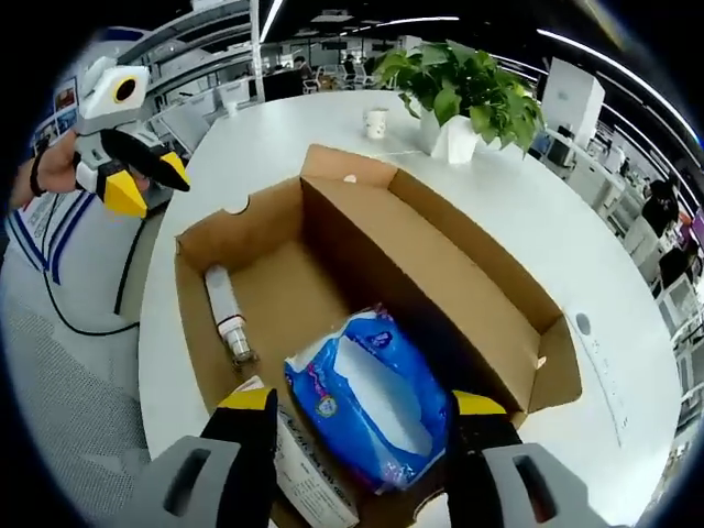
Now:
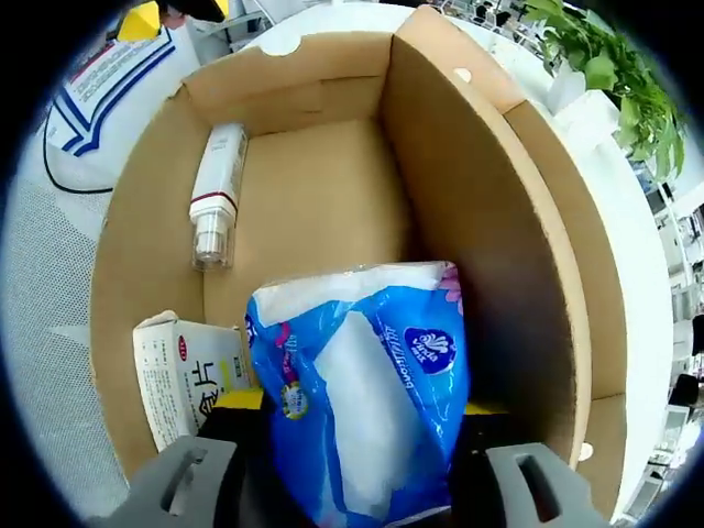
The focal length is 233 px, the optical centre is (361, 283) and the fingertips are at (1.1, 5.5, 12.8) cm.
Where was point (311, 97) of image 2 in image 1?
[262, 233]
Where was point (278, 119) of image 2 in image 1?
[245, 254]
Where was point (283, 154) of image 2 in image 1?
[259, 279]
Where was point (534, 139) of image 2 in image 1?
[415, 197]
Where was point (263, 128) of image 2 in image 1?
[236, 263]
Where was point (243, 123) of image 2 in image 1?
[223, 263]
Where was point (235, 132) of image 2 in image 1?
[224, 271]
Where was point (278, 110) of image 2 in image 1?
[244, 248]
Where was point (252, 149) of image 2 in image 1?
[235, 279]
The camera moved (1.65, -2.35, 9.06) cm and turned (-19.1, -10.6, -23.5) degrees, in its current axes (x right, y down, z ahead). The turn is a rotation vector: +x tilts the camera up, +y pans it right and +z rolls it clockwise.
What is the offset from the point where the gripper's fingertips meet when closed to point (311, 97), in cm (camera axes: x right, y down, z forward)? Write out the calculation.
In image 1: (262, 233)
Lens distortion: too large to triangulate
Depth ≈ 13.4 cm
Right of the camera ≈ -3.8 cm
Down from the camera ≈ -14.4 cm
From the fingertips = (right, down, depth) - fingertips = (-3.8, -14.4, 13.4) - (1.1, 5.5, 12.8) = (-4.9, -19.9, 0.6) cm
Is that point where the fingertips would close? no
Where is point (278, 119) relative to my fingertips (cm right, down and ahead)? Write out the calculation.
In image 1: (245, 254)
Lens distortion: too large to triangulate
Depth ≈ 14.5 cm
Right of the camera ≈ -6.6 cm
Down from the camera ≈ -13.3 cm
From the fingertips = (right, down, depth) - fingertips = (-6.6, -13.3, 14.5) - (1.1, 5.5, 12.8) = (-7.7, -18.8, 1.7) cm
Is that point where the fingertips would close? no
